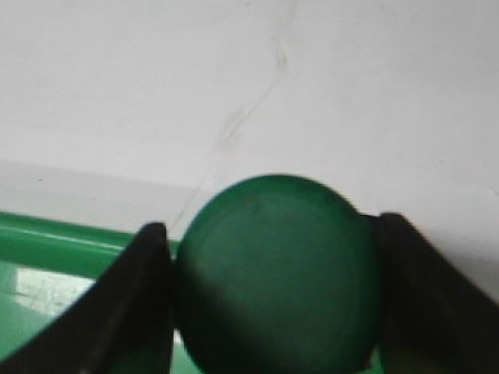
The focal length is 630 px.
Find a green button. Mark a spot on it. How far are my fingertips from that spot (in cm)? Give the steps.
Where the fingertips would meet: at (280, 267), depth ≈ 11.7 cm
Green button: at (279, 277), depth ≈ 10.0 cm
Ahead = object depth - fingertip depth = 10.0 - 11.7 = -1.7 cm
Right of the fingertips ≈ 0.0 cm
Down from the fingertips ≈ -0.3 cm
Distance = √(ahead² + right² + down²) = √((-1.7)² + 0.0² + (-0.3)²) = 1.7 cm
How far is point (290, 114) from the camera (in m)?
0.285
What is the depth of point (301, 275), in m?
0.099
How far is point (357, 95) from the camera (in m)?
0.285
